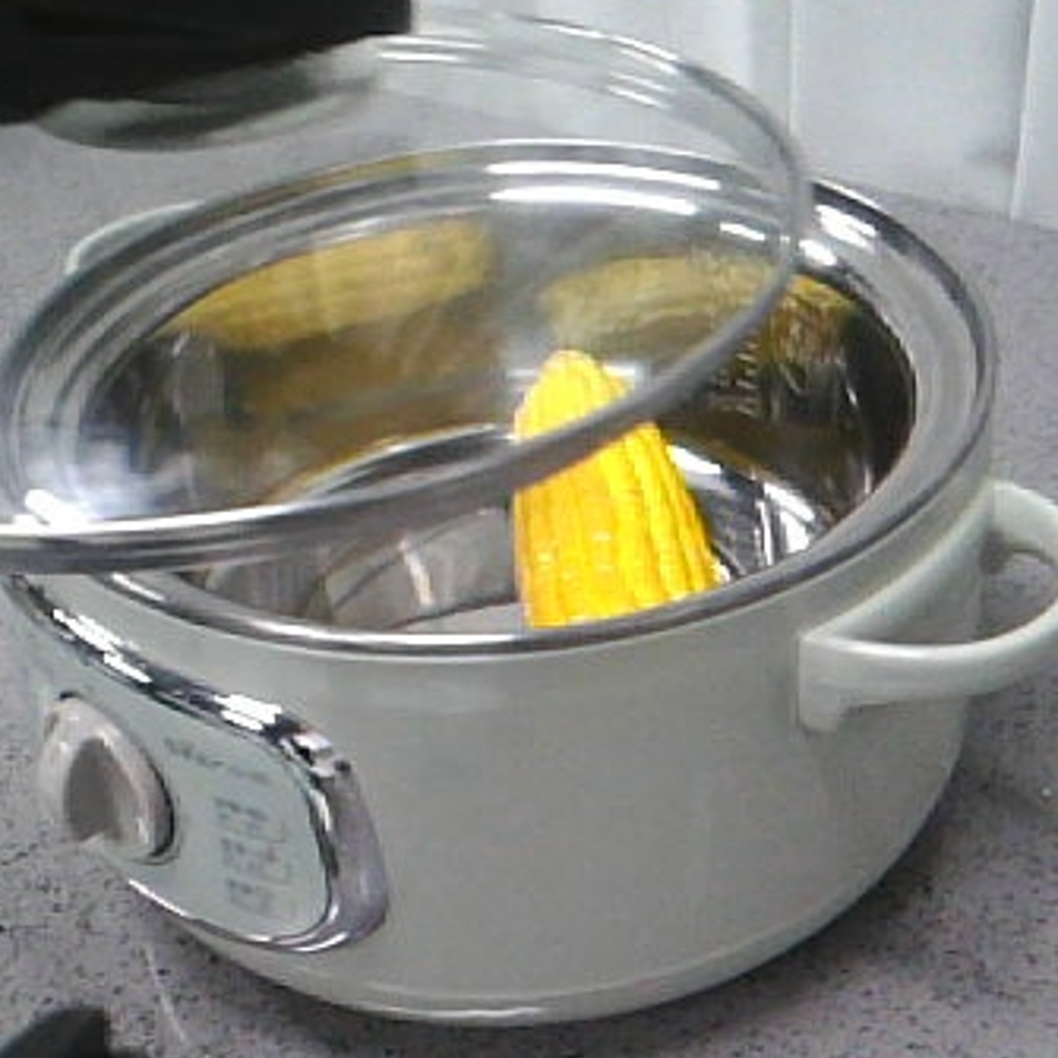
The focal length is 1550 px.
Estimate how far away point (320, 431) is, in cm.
44.4
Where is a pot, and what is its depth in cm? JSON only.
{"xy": [412, 803], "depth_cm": 30.9}
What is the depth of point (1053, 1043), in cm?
37.7
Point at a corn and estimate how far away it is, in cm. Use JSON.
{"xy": [607, 535], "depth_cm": 38.4}
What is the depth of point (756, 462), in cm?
45.7
